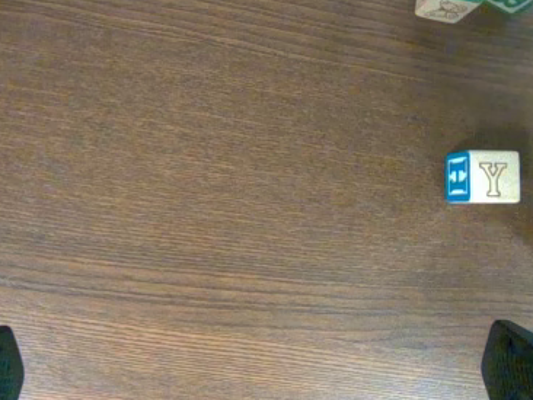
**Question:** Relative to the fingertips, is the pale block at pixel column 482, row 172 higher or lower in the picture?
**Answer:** The pale block at pixel column 482, row 172 is higher in the picture.

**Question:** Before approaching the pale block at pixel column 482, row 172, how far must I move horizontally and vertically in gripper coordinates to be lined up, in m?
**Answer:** Shift 0.132 m right and 0.042 m down.

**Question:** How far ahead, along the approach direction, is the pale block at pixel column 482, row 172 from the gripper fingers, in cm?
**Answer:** About 17.7 cm along the axis.

